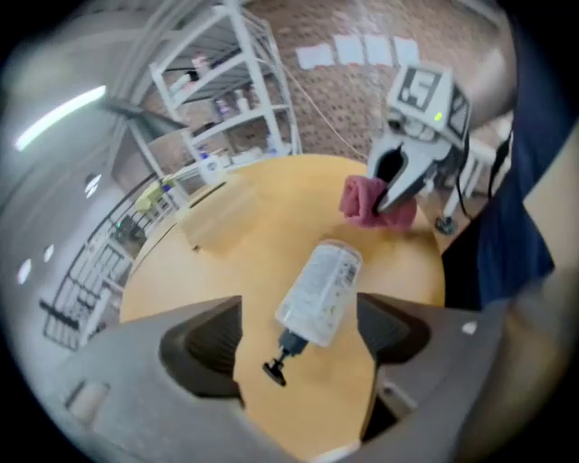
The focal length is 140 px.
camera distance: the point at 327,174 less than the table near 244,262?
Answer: No.
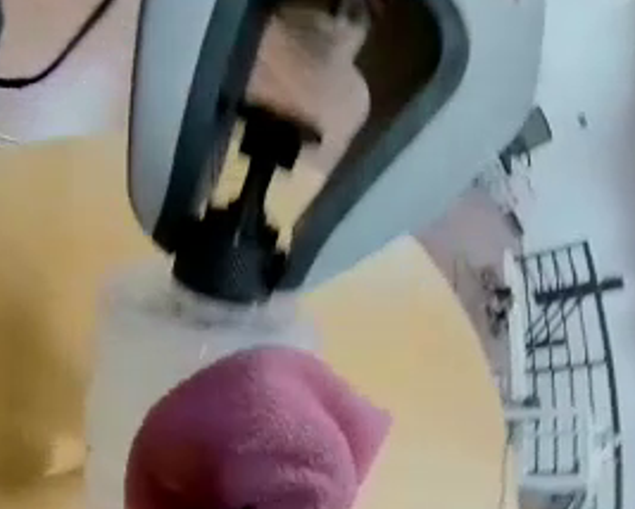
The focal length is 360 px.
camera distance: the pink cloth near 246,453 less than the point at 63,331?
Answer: Yes.
